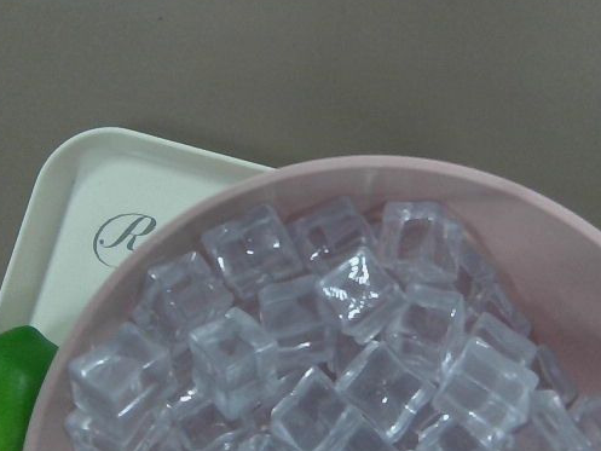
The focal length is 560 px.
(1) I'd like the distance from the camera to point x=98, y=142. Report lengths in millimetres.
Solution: 265 mm
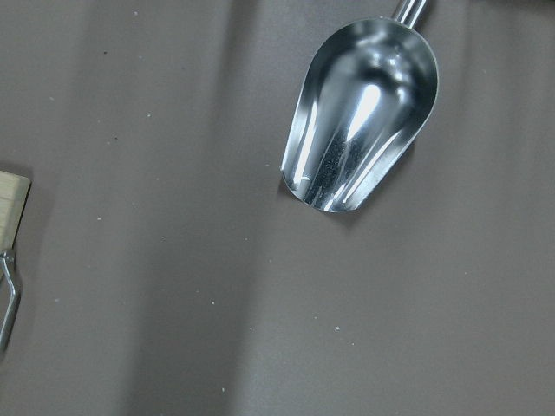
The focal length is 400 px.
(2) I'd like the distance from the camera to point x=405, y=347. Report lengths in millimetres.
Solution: 322 mm
